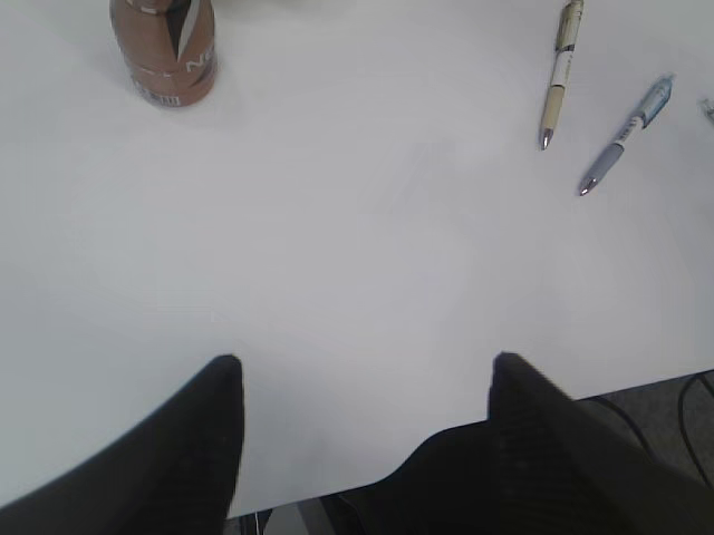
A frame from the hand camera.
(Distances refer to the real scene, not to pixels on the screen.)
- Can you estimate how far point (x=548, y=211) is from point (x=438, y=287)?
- About 11.4 cm.
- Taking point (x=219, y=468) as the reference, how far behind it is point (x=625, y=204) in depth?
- About 35.7 cm.
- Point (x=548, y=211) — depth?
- About 43.9 cm.
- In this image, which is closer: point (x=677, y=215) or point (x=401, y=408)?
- Point (x=401, y=408).
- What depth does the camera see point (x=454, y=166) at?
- About 42.5 cm.
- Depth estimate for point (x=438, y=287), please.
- About 40.5 cm.
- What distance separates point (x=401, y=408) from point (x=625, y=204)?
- About 25.4 cm.
